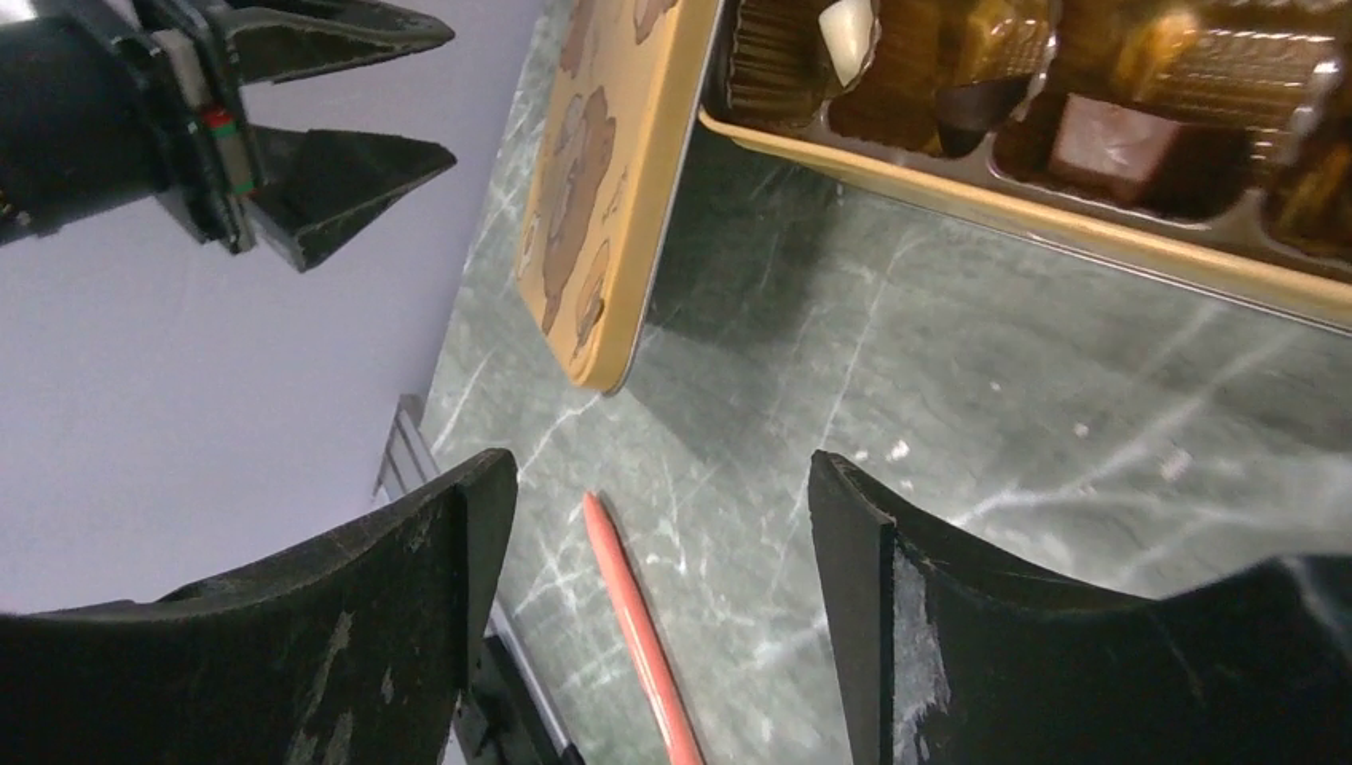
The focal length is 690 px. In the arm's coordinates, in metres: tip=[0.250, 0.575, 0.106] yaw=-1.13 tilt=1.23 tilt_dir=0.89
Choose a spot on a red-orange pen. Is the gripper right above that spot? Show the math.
Red-orange pen: at (627, 598)
Going straight down, the gripper lands at: (890, 469)
Offset right in the picture ≈ -0.120 m
Offset up in the picture ≈ -0.051 m
Picture right, in the arm's axes = (cos(yaw), sin(yaw)) = (cos(-1.13), sin(-1.13)) = (0.427, -0.904)
Picture up, in the arm's axes = (-sin(yaw), cos(yaw)) = (0.904, 0.427)
Move = offset right · picture right + offset up · picture up = -0.120 · (0.427, -0.904) + (-0.051) · (0.904, 0.427) = (-0.097, 0.087) m
Goal = tip + move = (0.250, 0.575) + (-0.097, 0.087) = (0.153, 0.662) m
Length of the move = √((-0.097)² + 0.087²) = 0.130 m
Lined up (within 0.02 m)? 0.130 ≥ 0.02, so no
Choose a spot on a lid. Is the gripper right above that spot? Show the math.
Lid: at (635, 43)
Going straight down, the gripper lands at: (890, 469)
Offset right in the picture ≈ -0.036 m
Offset up in the picture ≈ 0.124 m
Picture right, in the arm's axes = (cos(yaw), sin(yaw)) = (cos(-1.13), sin(-1.13)) = (0.427, -0.904)
Picture up, in the arm's axes = (-sin(yaw), cos(yaw)) = (0.904, 0.427)
Move = offset right · picture right + offset up · picture up = -0.036 · (0.427, -0.904) + 0.124 · (0.904, 0.427) = (0.097, 0.085) m
Goal = tip + move = (0.250, 0.575) + (0.097, 0.085) = (0.347, 0.660) m
Length of the move = √(0.097² + 0.085²) = 0.129 m
Lined up (within 0.02 m)? 0.129 ≥ 0.02, so no
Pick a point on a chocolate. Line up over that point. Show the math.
Chocolate: at (1161, 163)
Going straight down, the gripper lands at: (890, 469)
Offset right in the picture ≈ 0.085 m
Offset up in the picture ≈ 0.051 m
Picture right, in the arm's axes = (cos(yaw), sin(yaw)) = (cos(-1.13), sin(-1.13)) = (0.427, -0.904)
Picture up, in the arm's axes = (-sin(yaw), cos(yaw)) = (0.904, 0.427)
Move = offset right · picture right + offset up · picture up = 0.085 · (0.427, -0.904) + 0.051 · (0.904, 0.427) = (0.082, -0.055) m
Goal = tip + move = (0.250, 0.575) + (0.082, -0.055) = (0.332, 0.520) m
Length of the move = √(0.082² + (-0.055)²) = 0.099 m
Lined up before moving (within 0.02 m)? 0.099 ≥ 0.02, so no
